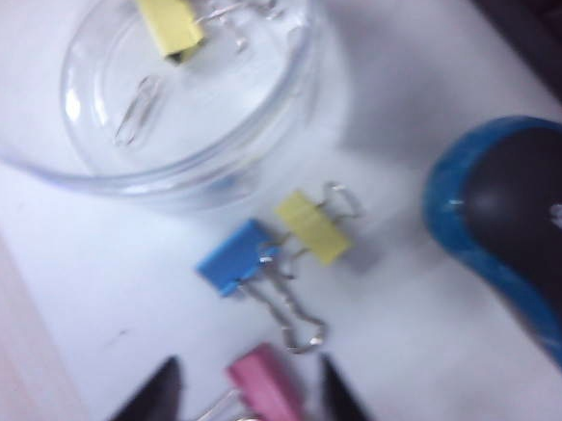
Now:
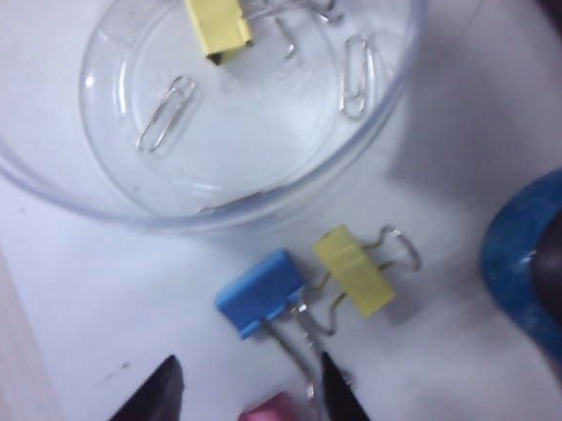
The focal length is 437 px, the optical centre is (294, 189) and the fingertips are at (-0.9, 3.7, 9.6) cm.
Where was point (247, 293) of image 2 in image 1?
[222, 256]
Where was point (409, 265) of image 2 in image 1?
[352, 214]
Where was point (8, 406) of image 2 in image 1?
[28, 394]
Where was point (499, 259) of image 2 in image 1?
[435, 204]
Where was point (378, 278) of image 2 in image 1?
[332, 232]
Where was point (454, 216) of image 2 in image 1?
[401, 176]
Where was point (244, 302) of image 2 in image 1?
[220, 265]
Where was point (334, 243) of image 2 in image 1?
[291, 205]
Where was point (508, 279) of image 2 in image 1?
[441, 218]
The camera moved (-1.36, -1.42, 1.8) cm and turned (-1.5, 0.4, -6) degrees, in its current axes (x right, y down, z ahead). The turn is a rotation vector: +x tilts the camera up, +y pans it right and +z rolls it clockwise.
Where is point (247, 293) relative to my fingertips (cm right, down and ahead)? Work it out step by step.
Match in image 1: (222, 256)
Lens distortion: small
With the camera's turn undone = (222, 256) rotated by (1.5, -0.4, 6) degrees = (213, 236)
Shift in y = 236 - 293 = -57 px
Pixels from centre = 236 - 189 = 47 px
Depth = (focal length * move down - pixels from centre * move ahead) / shift = (437 * (-1.42) - 47 * 1.8) / (-57) = (-620.54 - 84.6) / (-57) = -705.14 / (-57) = 12.4 cm
Right of the camera = (x - centre x) * depth / focal length = (247 - 294) * 12.4 / 437 = -1.3 cm
Down from the camera = (y - centre y) * depth / focal length = (293 - 189) * 12.4 / 437 = 3.0 cm
From the fingertips = (right, down, depth) - fingertips = (-1.3, 3.0, 12.4) - (-0.9, 3.7, 9.6) = (-0.4, -0.7, 2.8) cm
Is that point where the fingertips would close? no
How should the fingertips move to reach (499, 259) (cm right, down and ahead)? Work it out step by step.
Match in image 1: (435, 204)
Lens distortion: small
With the camera's turn undone = (435, 204) rotated by (1.5, -0.4, 6) degrees = (430, 207)
Shift in x = 430 - 499 = -69 px
Pixels from centre = 430 - 294 = 136 px
Depth = (focal length * move right - pixels from centre * move ahead) / shift = (437 * (-1.36) - 136 * 1.8) / (-69) = (-594.32 - 244.8) / (-69) = -839.12 / (-69) = 12.2 cm
Right of the camera = (x - centre x) * depth / focal length = (499 - 294) * 12.2 / 437 = 5.7 cm
Down from the camera = (y - centre y) * depth / focal length = (259 - 189) * 12.2 / 437 = 2.0 cm
From the fingertips = (right, down, depth) - fingertips = (5.7, 2.0, 12.2) - (-0.9, 3.7, 9.6) = (6.6, -1.7, 2.6) cm
Is that point where the fingertips would close? no
